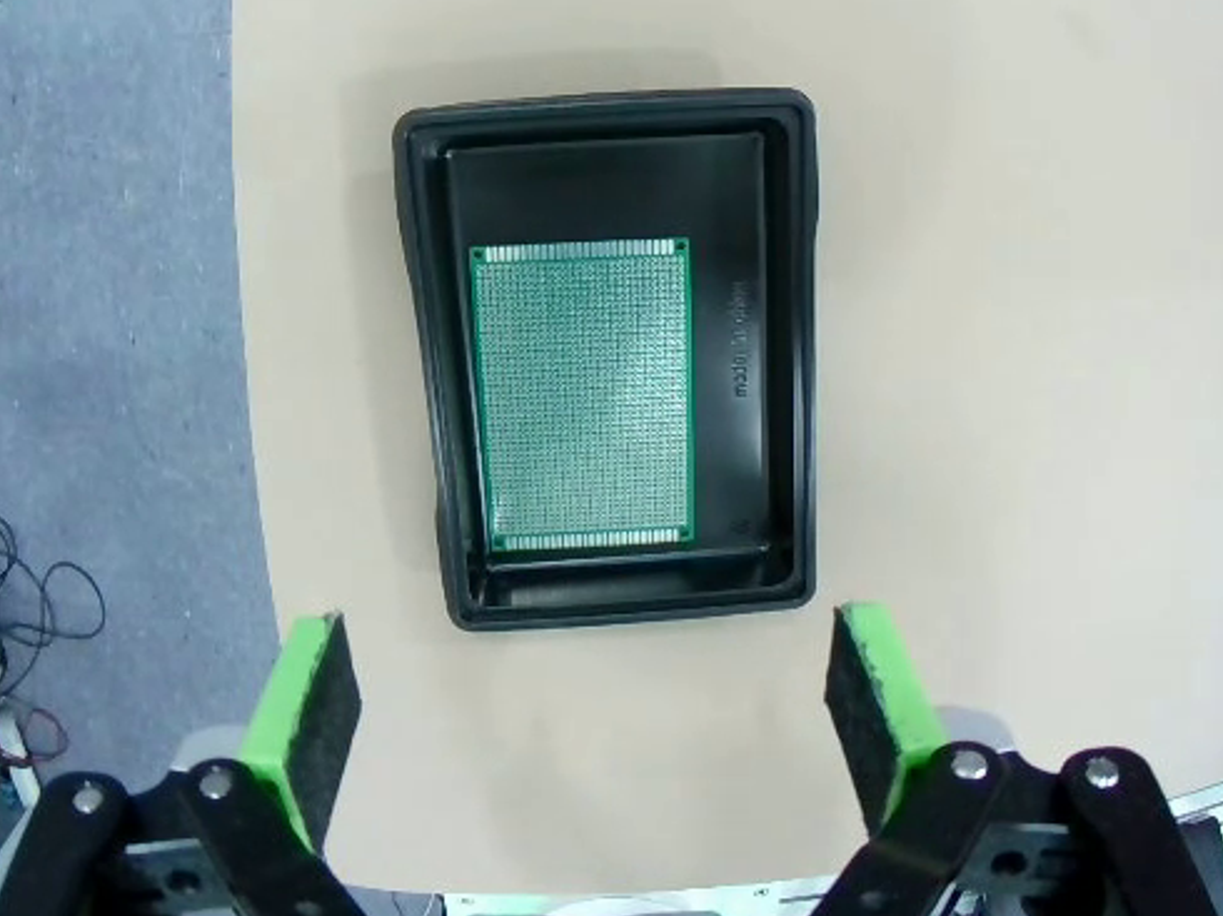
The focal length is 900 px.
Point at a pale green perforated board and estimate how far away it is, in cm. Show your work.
Pixel: (582, 325)
Edges: (579, 242), (592, 544)
Apparent size = sqrt((592 - 579)**2 + (544 - 242)**2) = 302 px
True size ~ 11.7 cm
Distance = focal length * true size / apparent size = 900 * 11.7 / 302 = 34.9 cm
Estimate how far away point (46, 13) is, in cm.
107.5
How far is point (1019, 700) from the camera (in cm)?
37.9
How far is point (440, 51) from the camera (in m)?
0.304
